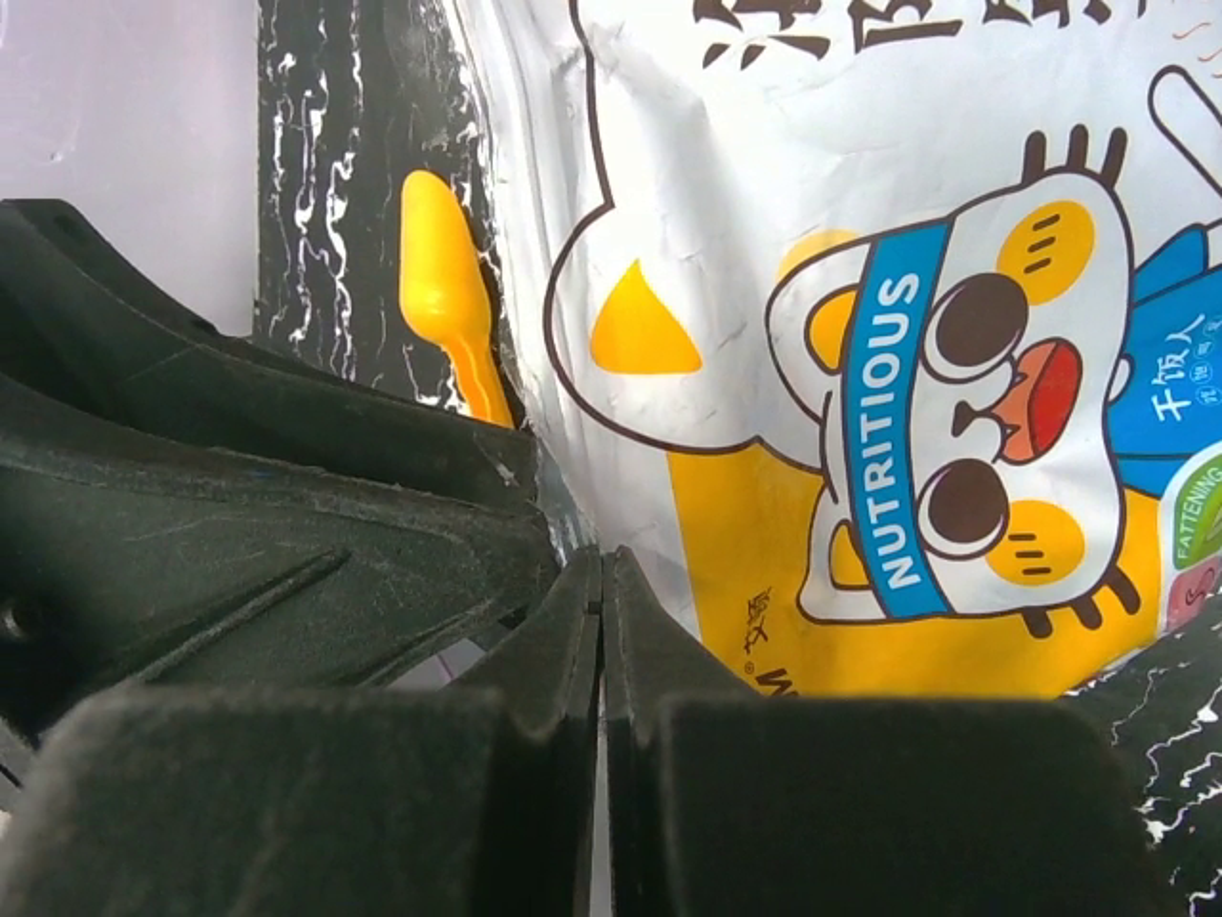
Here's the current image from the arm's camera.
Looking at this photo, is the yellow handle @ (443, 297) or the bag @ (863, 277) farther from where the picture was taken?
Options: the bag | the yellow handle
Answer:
the yellow handle
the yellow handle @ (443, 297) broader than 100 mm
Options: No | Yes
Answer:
No
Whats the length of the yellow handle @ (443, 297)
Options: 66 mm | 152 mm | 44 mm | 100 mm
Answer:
152 mm
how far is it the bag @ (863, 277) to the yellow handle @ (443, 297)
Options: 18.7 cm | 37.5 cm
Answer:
37.5 cm
